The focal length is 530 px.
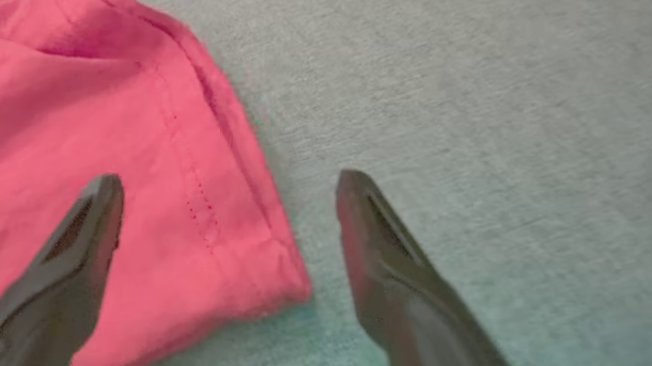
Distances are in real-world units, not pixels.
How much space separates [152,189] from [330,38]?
9.4cm

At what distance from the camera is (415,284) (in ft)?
0.282

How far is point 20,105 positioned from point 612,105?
0.620 ft

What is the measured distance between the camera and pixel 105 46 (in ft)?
0.610

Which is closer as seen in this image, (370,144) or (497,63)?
(370,144)

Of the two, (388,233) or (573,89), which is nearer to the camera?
(388,233)

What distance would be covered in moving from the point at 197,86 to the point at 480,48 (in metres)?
0.098

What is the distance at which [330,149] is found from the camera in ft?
0.536

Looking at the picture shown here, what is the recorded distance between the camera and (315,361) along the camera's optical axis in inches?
4.90

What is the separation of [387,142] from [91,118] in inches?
3.86

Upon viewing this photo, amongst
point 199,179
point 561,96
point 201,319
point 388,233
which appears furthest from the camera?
point 561,96

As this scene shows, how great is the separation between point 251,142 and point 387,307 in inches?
3.35

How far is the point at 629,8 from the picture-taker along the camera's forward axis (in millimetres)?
204

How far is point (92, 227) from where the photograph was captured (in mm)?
86

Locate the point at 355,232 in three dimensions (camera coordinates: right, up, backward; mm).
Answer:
(5, -9, -97)

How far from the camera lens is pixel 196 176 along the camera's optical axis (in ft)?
0.485

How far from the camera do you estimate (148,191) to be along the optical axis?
0.148m

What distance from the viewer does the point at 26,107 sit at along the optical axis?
167mm

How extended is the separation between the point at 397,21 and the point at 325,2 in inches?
1.29

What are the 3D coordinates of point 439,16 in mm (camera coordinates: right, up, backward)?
(42, 63, -206)

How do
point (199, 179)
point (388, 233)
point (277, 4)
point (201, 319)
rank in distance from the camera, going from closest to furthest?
1. point (388, 233)
2. point (201, 319)
3. point (199, 179)
4. point (277, 4)

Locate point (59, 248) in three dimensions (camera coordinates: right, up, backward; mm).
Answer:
(-43, -11, -81)

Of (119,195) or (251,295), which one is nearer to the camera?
(119,195)
